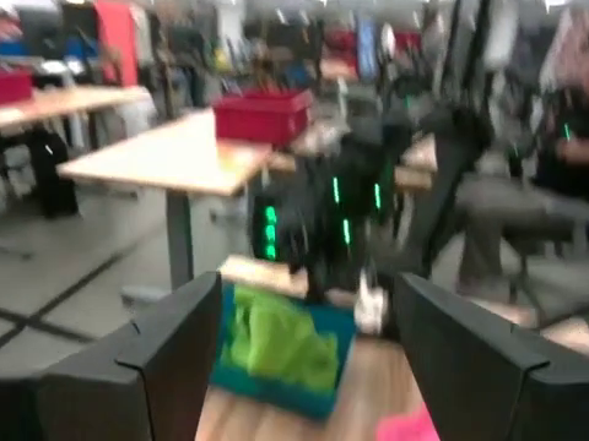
Which is closest to the camera between the spot at pixel (7, 192) and the spot at pixel (282, 140)?
the spot at pixel (282, 140)
Of the spot at pixel (225, 141) and the spot at pixel (21, 250), which is a longer way from the camera?
the spot at pixel (21, 250)
Report the point-to-point distance between the spot at pixel (7, 192) and the spot at pixel (282, 140).
roughly 2.91 metres
The spot at pixel (446, 355) is how far from the camera?
roughly 0.08 metres
